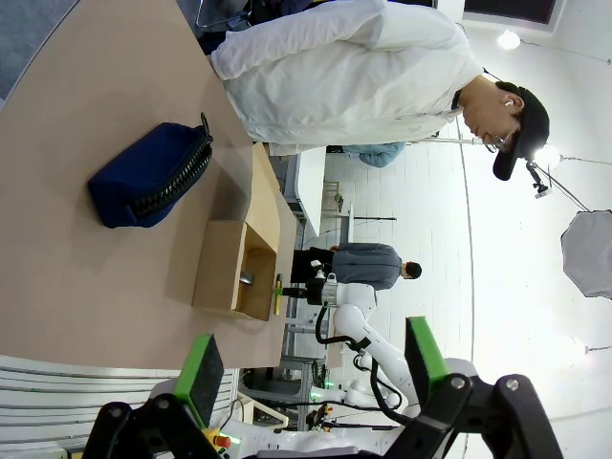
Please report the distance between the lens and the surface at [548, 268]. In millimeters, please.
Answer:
3928
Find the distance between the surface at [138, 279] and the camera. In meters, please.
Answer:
0.483
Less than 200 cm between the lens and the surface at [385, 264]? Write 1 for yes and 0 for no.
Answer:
0
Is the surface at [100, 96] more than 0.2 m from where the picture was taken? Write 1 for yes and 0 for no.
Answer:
1
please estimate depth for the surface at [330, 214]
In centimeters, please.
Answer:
487.3
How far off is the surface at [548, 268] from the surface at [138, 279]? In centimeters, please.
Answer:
493.9
